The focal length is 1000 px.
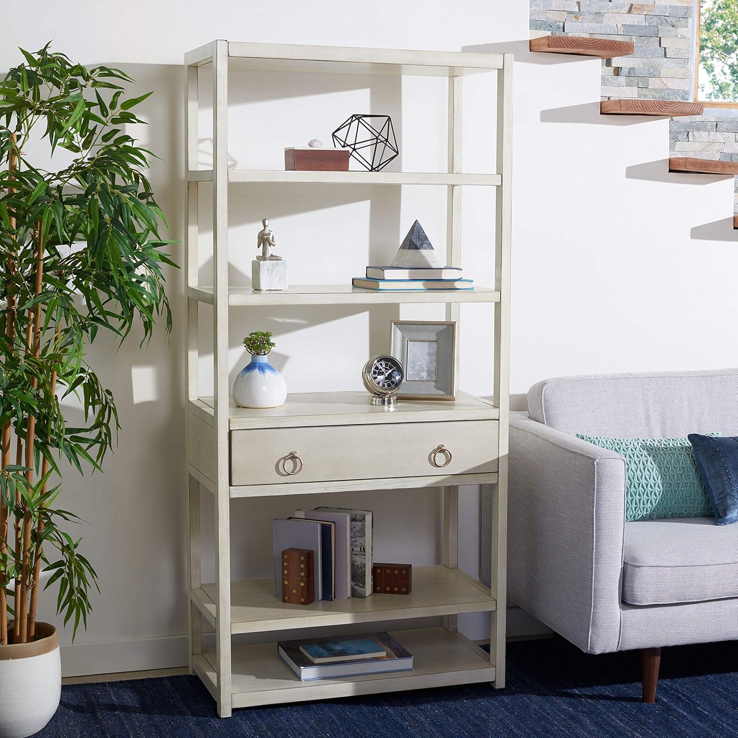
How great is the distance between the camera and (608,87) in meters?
3.34

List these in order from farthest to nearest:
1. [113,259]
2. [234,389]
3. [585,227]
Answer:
[585,227] → [234,389] → [113,259]

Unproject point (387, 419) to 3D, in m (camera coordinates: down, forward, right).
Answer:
(0.13, 2.65, 0.05)

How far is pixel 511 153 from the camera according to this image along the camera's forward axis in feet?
8.78

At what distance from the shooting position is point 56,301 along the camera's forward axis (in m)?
2.30

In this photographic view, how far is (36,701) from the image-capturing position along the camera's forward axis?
245cm

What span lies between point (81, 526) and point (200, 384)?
53 cm

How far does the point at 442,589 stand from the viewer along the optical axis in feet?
9.61

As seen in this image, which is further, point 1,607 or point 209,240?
point 209,240

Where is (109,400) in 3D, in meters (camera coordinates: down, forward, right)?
(0.08, 2.59, -0.67)

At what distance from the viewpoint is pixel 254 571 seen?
9.97ft

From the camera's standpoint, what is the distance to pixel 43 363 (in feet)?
7.68

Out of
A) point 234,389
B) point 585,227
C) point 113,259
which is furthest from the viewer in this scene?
point 585,227

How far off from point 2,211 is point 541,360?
176cm

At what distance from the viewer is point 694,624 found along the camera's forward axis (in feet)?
8.70

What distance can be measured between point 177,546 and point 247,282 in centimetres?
81

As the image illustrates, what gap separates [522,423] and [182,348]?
103 centimetres

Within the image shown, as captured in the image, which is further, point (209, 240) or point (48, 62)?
point (209, 240)

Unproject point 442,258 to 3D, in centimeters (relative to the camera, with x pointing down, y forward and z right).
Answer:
(-34, 310, 23)

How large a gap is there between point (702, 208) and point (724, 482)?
3.44ft

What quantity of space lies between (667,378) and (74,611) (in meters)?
1.95

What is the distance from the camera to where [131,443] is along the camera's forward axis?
2906mm

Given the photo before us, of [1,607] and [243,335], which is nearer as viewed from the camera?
[1,607]
